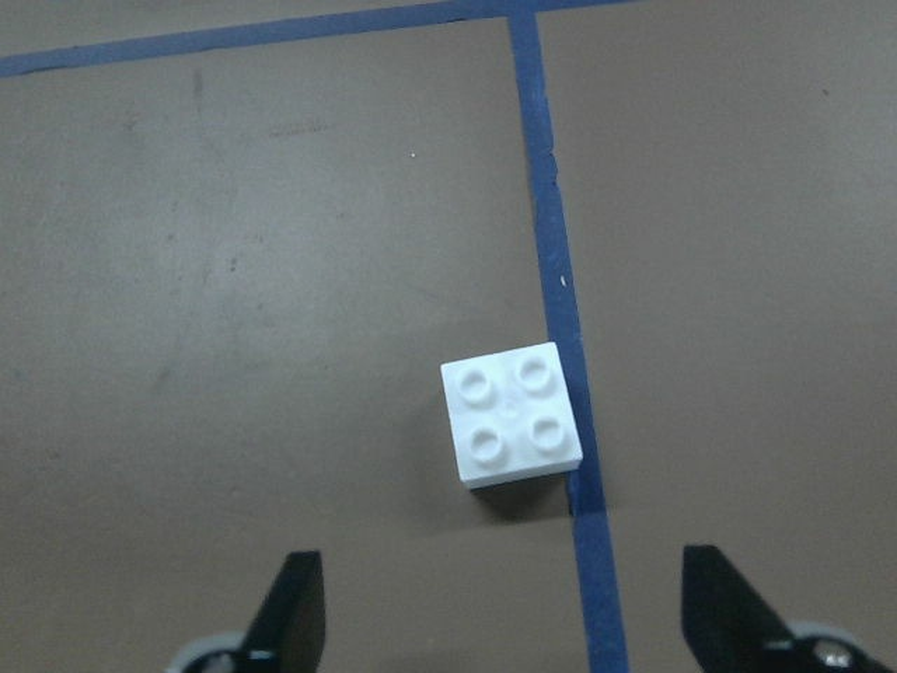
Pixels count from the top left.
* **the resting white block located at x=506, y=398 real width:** 0.031 m
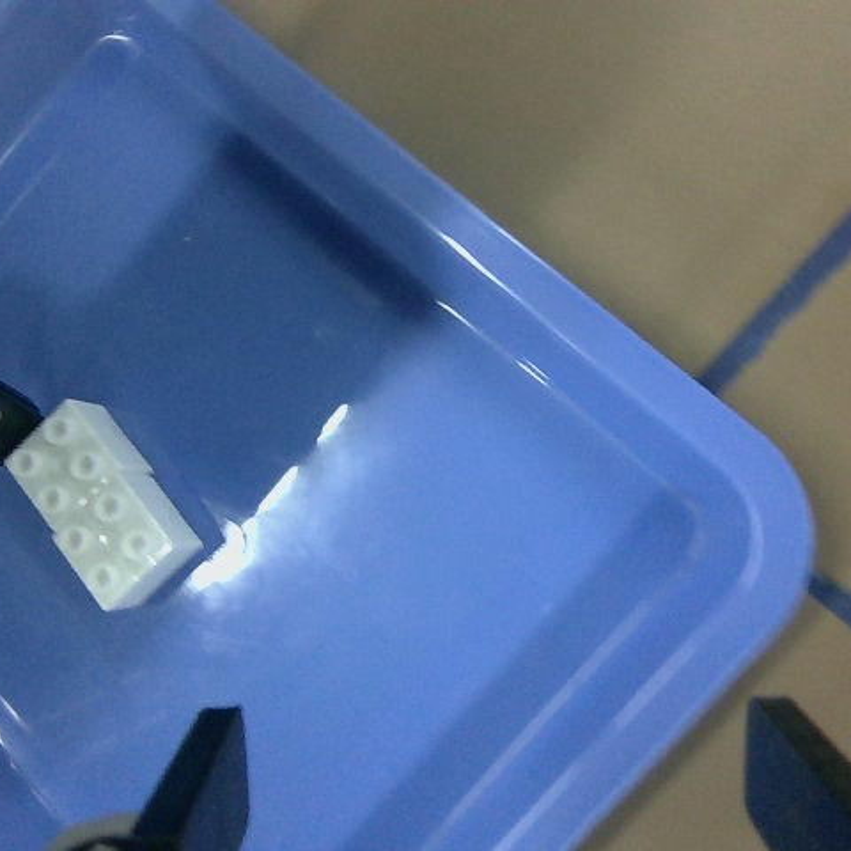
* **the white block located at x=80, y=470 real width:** 0.036 m
